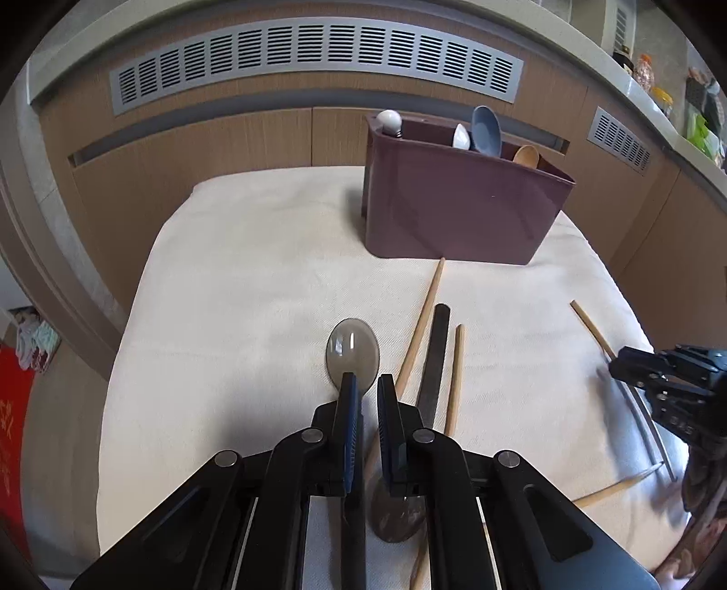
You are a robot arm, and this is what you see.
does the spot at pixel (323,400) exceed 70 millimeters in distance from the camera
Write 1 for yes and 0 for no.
1
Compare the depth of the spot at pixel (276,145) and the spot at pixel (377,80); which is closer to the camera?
The spot at pixel (377,80).
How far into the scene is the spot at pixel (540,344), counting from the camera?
~196 millimeters.
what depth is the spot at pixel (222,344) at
~174 millimeters.
